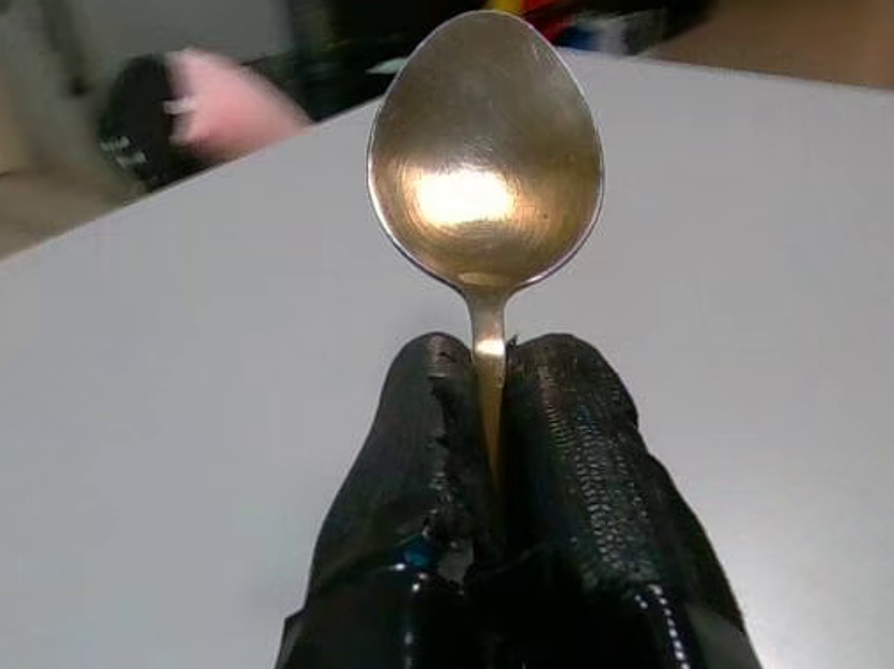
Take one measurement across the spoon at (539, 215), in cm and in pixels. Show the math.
Actual size ≈ 3.4 cm
Edges: (422, 269), (603, 187)
Apparent size = √((603 - 422)² + (269 - 187)²) = 199 px
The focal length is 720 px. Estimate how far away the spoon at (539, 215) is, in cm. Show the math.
Depth = focal length · actual size / apparent size = 720 · 3.4 / 199 = 12.3 cm
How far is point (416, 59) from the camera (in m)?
0.127
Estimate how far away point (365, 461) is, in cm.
7.2
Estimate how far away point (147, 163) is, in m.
0.831
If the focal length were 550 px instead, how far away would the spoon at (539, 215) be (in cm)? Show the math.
Depth = focal length · actual size / apparent size = 550 · 3.4 / 199 = 9.4 cm
